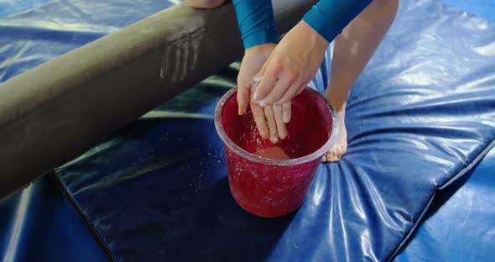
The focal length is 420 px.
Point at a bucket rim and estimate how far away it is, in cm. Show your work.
Pixel: (271, 160)
Edges: (216, 128), (336, 137)
Apparent span = sqrt((336 - 216)^2 + (137 - 128)^2) = 120 px
Physical span ≈ 23.4 cm
Depth = focal length * physical span / apparent span = 420 * 23.4 / 120 = 81.9 cm
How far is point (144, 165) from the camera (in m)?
1.04
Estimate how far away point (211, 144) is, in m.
1.09
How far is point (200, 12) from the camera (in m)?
1.07
